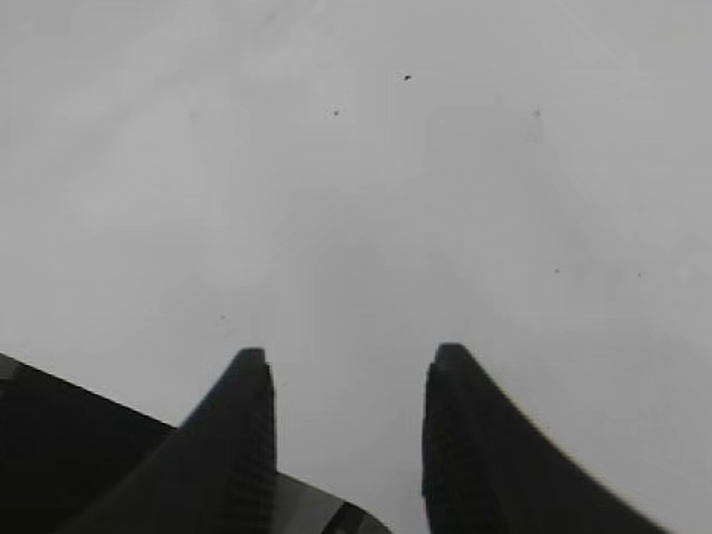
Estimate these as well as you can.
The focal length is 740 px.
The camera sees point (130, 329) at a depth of 343 millimeters.
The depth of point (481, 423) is 93 millimeters.
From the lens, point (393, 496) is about 349 millimeters away.
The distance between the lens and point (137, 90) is 318 millimeters.
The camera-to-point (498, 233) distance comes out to 317 millimeters.
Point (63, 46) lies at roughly 317 millimeters from the camera.
